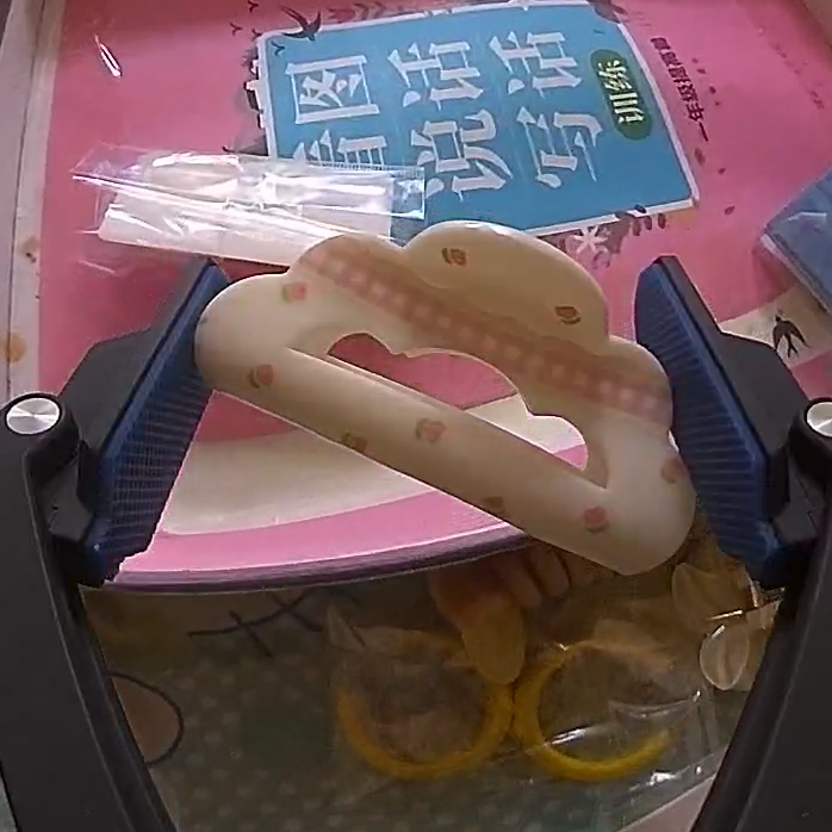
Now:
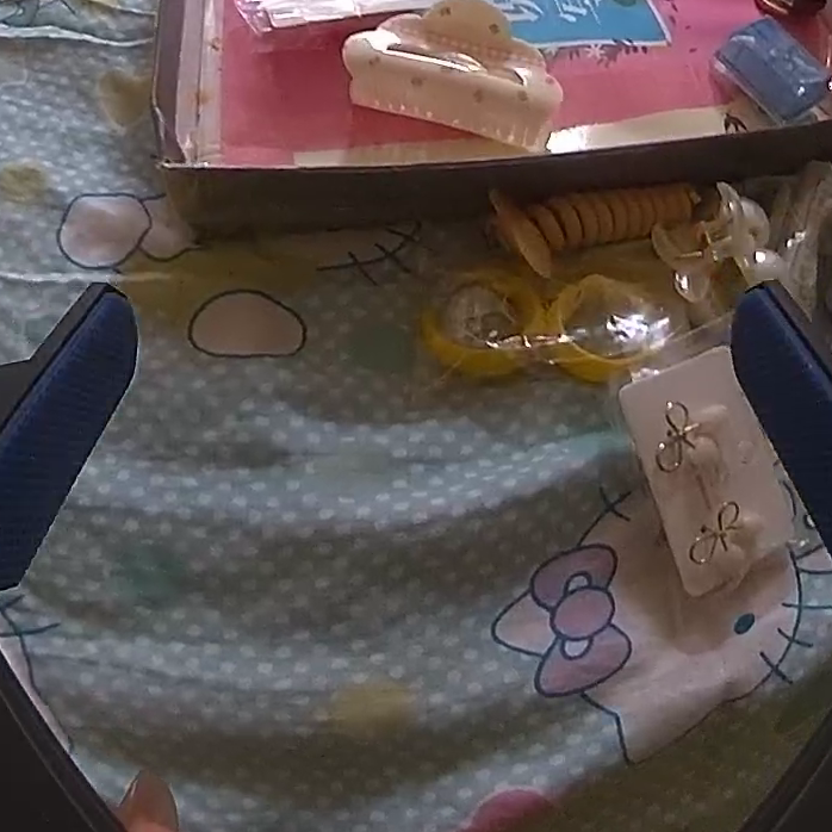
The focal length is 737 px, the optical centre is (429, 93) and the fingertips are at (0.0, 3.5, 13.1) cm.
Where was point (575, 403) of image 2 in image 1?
[552, 799]
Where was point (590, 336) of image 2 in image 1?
[576, 740]
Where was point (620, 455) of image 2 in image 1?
out of view
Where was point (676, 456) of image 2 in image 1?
out of view
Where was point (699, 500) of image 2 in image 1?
out of view
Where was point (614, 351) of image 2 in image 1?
[608, 754]
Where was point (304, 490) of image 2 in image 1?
out of view
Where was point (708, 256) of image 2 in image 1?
[752, 616]
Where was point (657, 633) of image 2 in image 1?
out of view
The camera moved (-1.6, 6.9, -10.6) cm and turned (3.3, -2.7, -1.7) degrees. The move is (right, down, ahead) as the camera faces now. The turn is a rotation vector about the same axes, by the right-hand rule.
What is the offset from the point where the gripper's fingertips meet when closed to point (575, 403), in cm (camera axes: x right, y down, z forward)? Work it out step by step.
Same point in image 1: (552, 799)
Lens distortion: too large to triangulate
Depth ≈ 19.8 cm
Right of the camera ≈ 4.2 cm
Down from the camera ≈ 9.0 cm
From the fingertips = (right, down, depth) - fingertips = (4.2, 9.0, 19.8) - (0.0, 3.5, 13.1) = (4.2, 5.5, 6.7) cm
Between the fingers? no
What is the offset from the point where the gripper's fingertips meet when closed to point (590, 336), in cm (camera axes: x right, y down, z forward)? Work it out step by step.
Same point in image 1: (576, 740)
Lens distortion: too large to triangulate
Depth ≈ 20.3 cm
Right of the camera ≈ 4.7 cm
Down from the camera ≈ 7.1 cm
From the fingertips = (right, down, depth) - fingertips = (4.7, 7.1, 20.3) - (0.0, 3.5, 13.1) = (4.7, 3.6, 7.2) cm
Between the fingers? no
